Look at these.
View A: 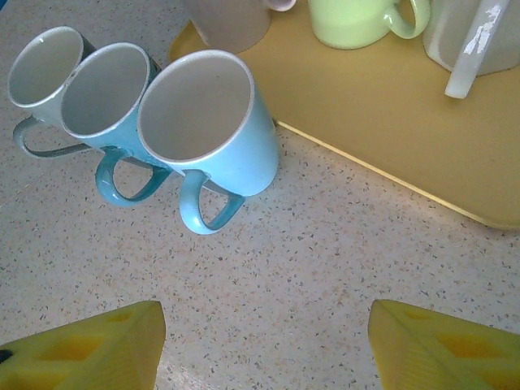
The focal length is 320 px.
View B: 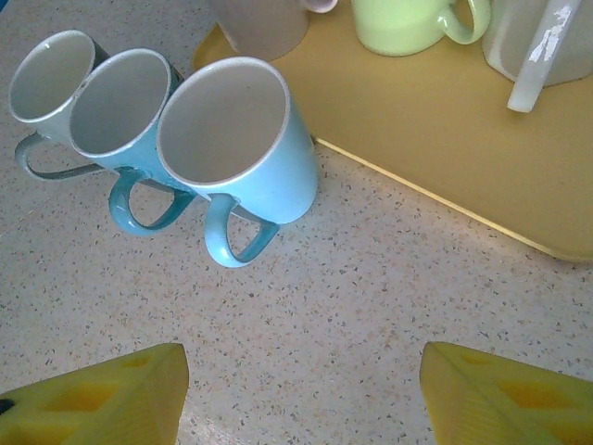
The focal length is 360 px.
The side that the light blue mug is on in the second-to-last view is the left.
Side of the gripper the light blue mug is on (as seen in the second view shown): left
